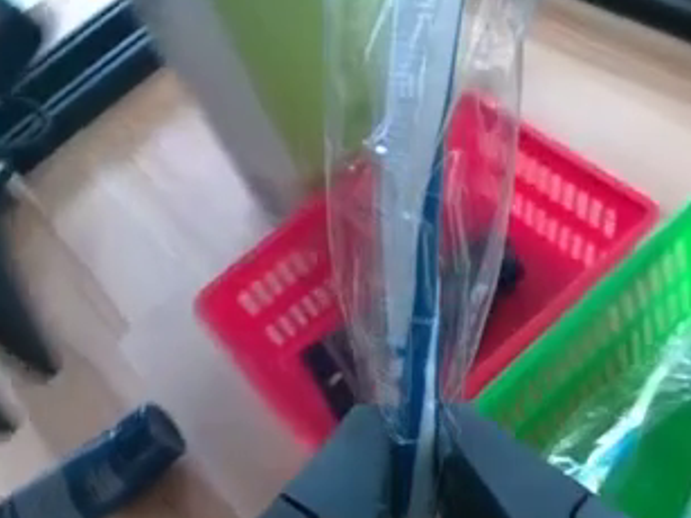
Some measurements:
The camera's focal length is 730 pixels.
[INFO] distance from camera to the blue core at (401, 147): 9.6 cm
[INFO] distance camera to point (644, 413): 24.0 cm
[INFO] point (395, 79) range from camera: 9.4 cm
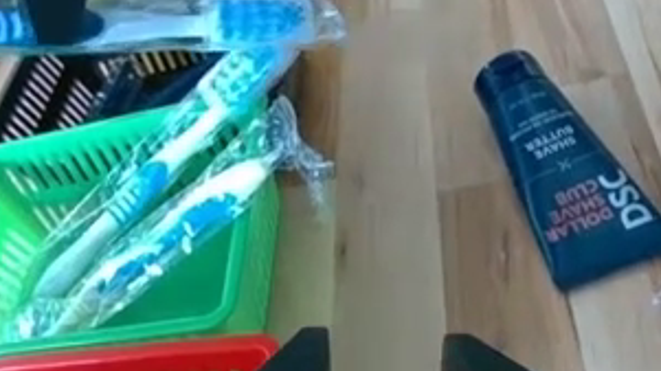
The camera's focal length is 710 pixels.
[INFO] distance from camera to point (572, 3): 36.1 cm
[INFO] distance camera to the navy tube at (569, 198): 26.3 cm
[INFO] point (238, 249) range from camera: 23.6 cm
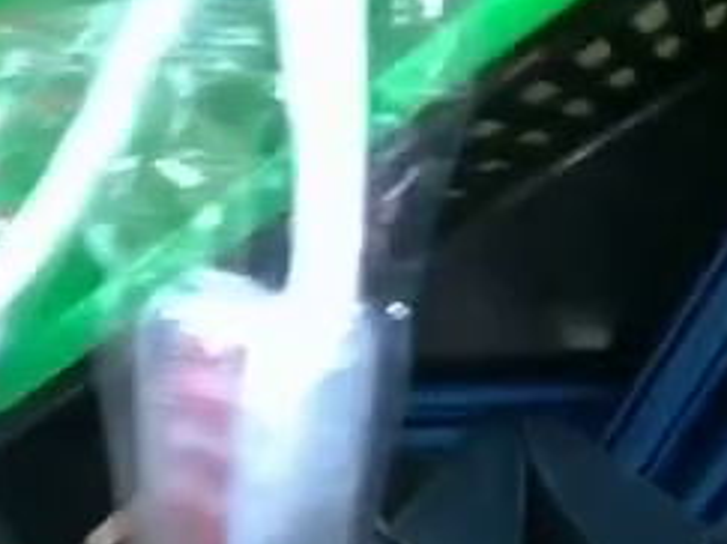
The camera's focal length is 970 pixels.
[INFO] distance from camera to the wrapped toothbrushes at (270, 393): 9.5 cm
[INFO] distance camera to point (725, 112): 13.1 cm
[INFO] point (617, 479) range from camera: 8.5 cm
